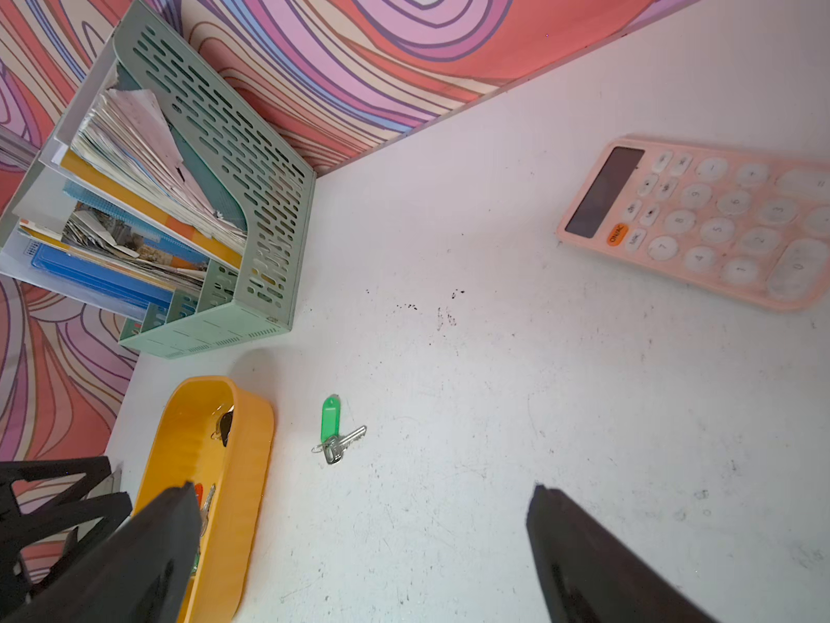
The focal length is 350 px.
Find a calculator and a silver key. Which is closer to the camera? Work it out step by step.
Calculator: pixel (750, 224), depth: about 21.3 cm
Silver key: pixel (335, 444), depth: about 35.5 cm
Comparison: 21.3 < 35.5
Closer to the camera: calculator
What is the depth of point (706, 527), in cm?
19.0
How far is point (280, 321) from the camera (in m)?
0.452
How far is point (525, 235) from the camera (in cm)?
31.3
